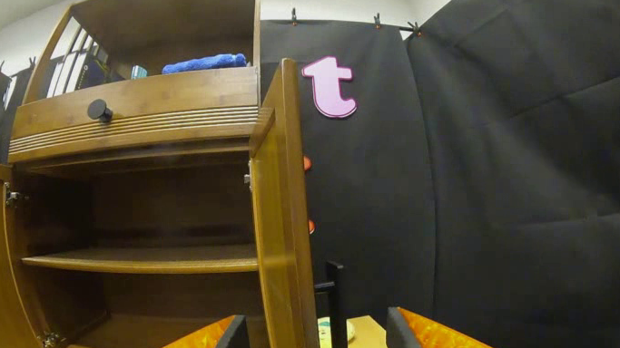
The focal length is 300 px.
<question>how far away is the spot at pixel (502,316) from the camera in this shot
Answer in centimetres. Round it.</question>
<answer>68 cm</answer>
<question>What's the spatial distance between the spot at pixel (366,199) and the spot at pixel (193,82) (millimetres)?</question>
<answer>801 mm</answer>
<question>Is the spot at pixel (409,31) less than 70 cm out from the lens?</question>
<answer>no</answer>
